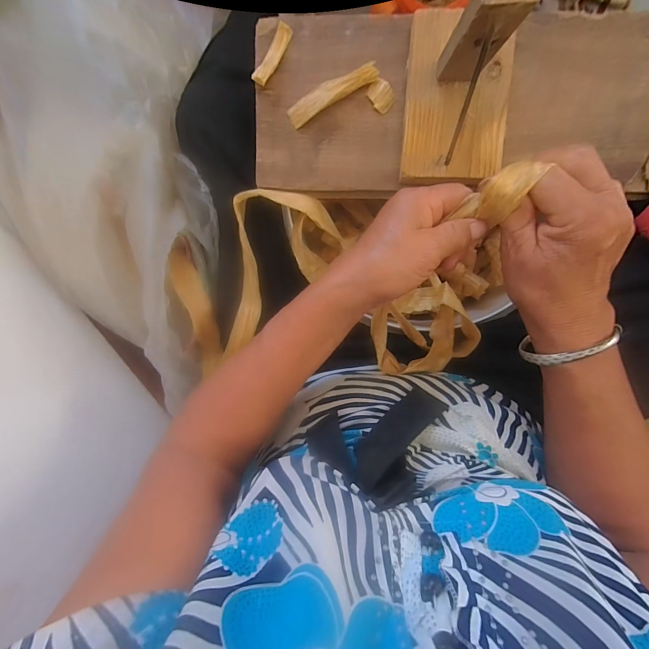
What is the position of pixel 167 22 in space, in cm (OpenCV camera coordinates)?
(-17.8, -34.1, 37.8)

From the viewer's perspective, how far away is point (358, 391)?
0.304 m

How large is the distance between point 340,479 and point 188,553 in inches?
3.91

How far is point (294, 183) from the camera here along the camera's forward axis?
0.331 metres

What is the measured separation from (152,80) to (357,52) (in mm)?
209

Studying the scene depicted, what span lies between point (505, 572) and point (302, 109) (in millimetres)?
381

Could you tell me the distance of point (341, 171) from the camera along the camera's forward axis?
33.2cm

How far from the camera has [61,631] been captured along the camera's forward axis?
0.463 feet

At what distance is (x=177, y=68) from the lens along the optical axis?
0.389 m

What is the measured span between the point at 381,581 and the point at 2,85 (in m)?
0.638

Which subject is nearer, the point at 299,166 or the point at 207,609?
the point at 207,609

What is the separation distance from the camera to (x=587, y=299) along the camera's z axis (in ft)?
0.733

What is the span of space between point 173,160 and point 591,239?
1.224 ft

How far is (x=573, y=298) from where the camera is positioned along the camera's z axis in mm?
222

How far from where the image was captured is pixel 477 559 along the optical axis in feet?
0.587

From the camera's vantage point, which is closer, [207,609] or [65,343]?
[207,609]

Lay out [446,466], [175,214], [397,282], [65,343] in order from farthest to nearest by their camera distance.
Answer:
[65,343]
[175,214]
[446,466]
[397,282]

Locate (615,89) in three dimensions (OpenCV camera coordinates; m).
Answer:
(0.266, -0.215, 0.306)

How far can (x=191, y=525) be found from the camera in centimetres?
20.8

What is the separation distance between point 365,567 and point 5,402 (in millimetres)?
410

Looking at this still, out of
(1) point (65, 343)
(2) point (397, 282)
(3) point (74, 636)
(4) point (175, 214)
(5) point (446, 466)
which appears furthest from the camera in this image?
(1) point (65, 343)

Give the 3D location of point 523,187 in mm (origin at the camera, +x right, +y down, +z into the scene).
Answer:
(128, -88, 215)
